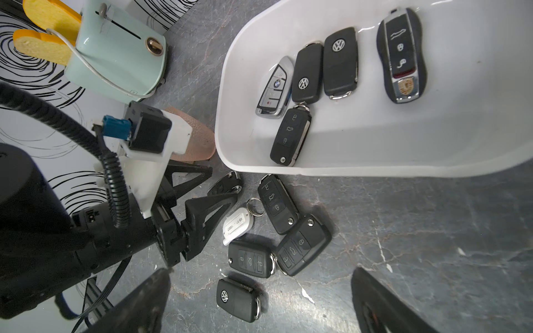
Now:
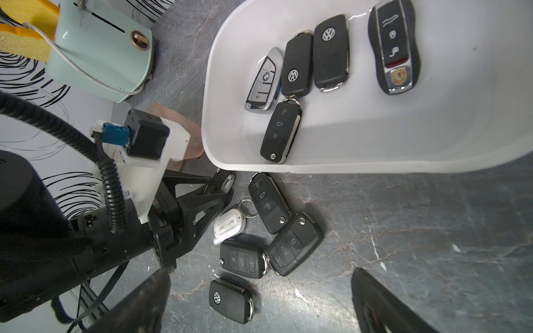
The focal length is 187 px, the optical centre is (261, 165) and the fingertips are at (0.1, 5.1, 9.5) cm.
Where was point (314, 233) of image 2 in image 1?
[322, 235]
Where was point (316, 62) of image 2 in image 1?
[325, 71]
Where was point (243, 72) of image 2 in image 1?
[254, 78]
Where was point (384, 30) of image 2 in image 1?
[392, 43]
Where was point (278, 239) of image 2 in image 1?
[286, 240]
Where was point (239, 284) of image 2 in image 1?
[246, 284]
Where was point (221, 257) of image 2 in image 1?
[229, 256]
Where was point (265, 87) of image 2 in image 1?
[276, 94]
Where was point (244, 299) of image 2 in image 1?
[251, 298]
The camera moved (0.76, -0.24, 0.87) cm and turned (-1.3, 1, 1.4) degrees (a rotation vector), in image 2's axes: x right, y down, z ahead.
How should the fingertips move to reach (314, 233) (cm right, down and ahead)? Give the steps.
In image 1: (322, 235)
Lens distortion: small
Without the rotation = (322, 235) rotated by (1.3, -1, -1.4) degrees = (320, 228)
Parallax in x = 320 - 314 = 6 px, too small to triangulate
Depth by eye ≈ 17.3 cm
Right of the camera ≈ 5.0 cm
Down from the camera ≈ 5.9 cm
Offset = (right, down, depth) - fingertips = (5.0, 5.9, 17.3) - (0.1, 5.1, 9.5) = (4.9, 0.8, 7.8) cm
Would the fingertips close on that exact spot? no
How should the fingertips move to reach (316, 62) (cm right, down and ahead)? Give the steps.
In image 1: (325, 71)
Lens distortion: small
Without the rotation = (325, 71) rotated by (1.3, -1, -1.4) degrees = (320, 65)
Parallax in x = 320 - 316 = 4 px, too small to triangulate
Depth by eye ≈ 18.8 cm
Right of the camera ≈ 5.5 cm
Down from the camera ≈ -9.7 cm
Offset = (right, down, depth) - fingertips = (5.5, -9.7, 18.8) - (0.1, 5.1, 9.5) = (5.4, -14.8, 9.3) cm
Would the fingertips close on that exact spot? no
